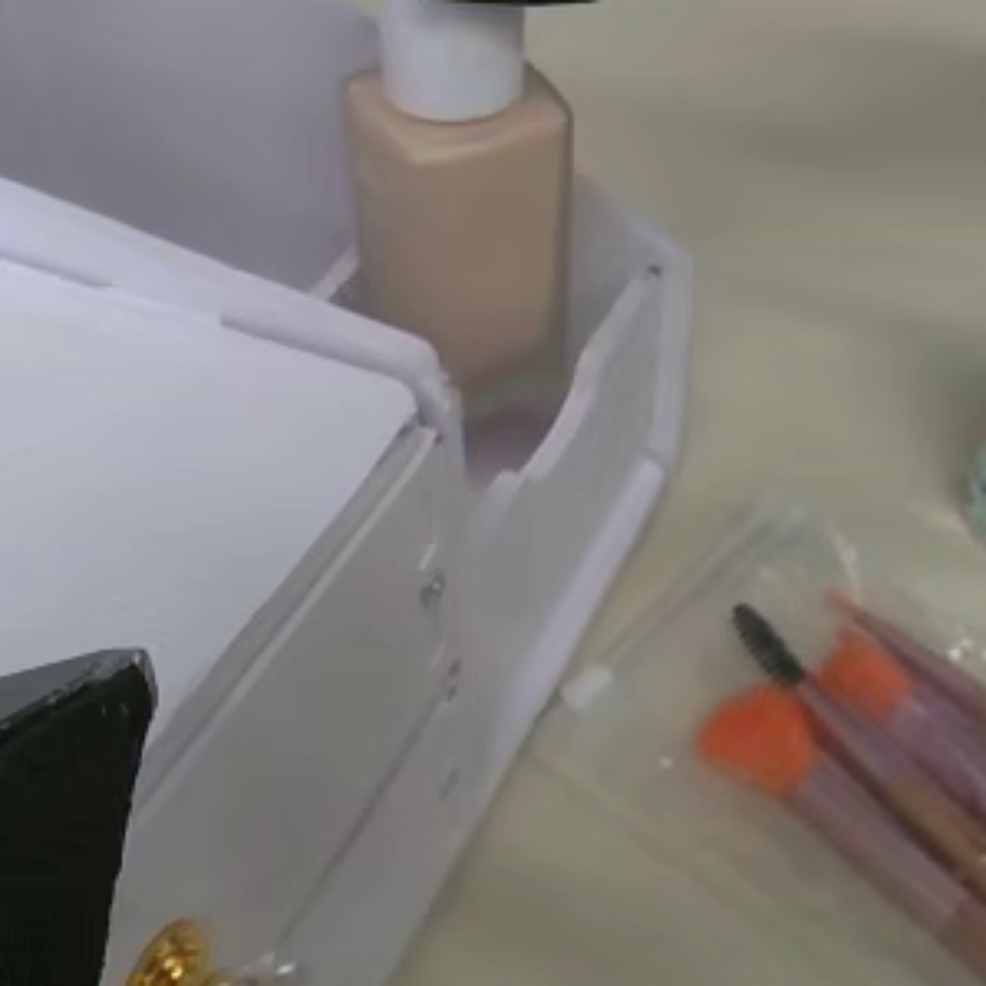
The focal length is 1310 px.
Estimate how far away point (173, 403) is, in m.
0.164
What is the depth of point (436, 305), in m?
0.243
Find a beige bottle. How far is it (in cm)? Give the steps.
Pixel: (456, 126)
Opposite edges: (344, 105), (565, 105)
Span in the image = 565 - 344 = 221 px
True span: about 3.9 cm
Depth = focal length * true span / span in the image = 1310 * 3.9 / 221 = 23.1 cm
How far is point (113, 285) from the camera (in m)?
0.180
